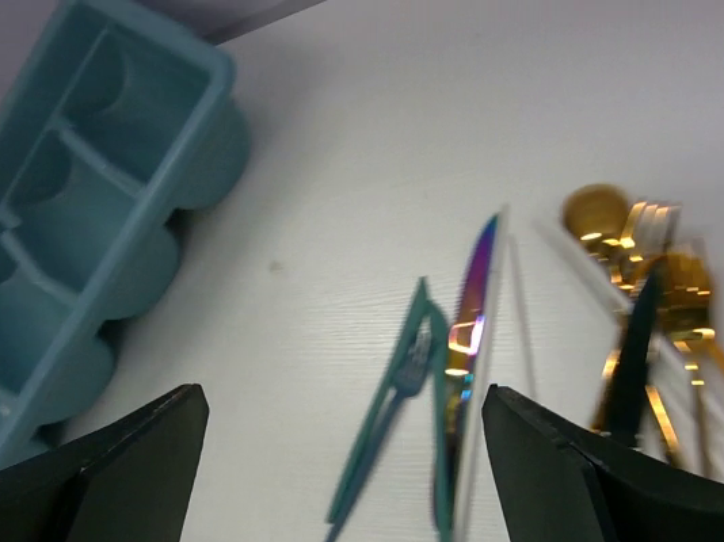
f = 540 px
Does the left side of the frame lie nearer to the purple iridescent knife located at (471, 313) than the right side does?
no
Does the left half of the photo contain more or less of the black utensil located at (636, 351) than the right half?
less
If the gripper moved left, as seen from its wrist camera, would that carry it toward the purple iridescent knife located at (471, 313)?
no
